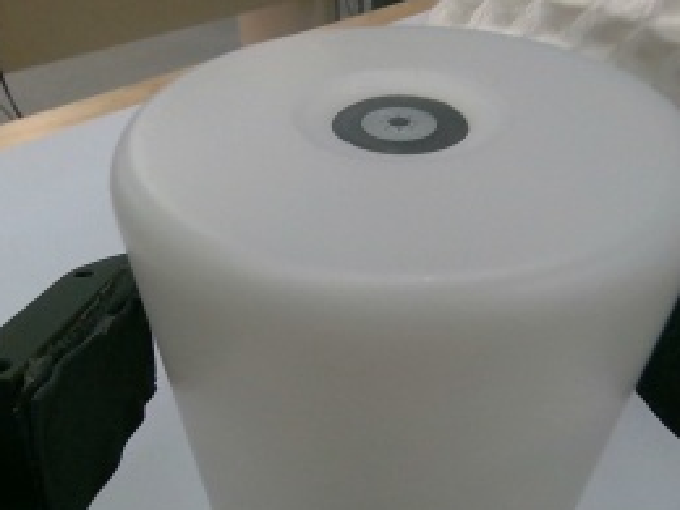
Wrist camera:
Prompt: Compute the norm of the vector from point 584,98 to point 537,474. [m] Answer in JSON.
Response: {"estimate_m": 0.048}

Prompt: If I'm looking through this camera, how far away is point 673,137, in m? Answer in JSON.
Response: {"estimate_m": 0.067}

Prompt: does point 527,142 exceed 0.03 m in distance from the camera
Answer in JSON.
Response: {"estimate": true}

Prompt: What's the as-the-crow-flies distance from point 511,445 to point 527,142, in m? Answer in JSON.
Response: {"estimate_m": 0.034}

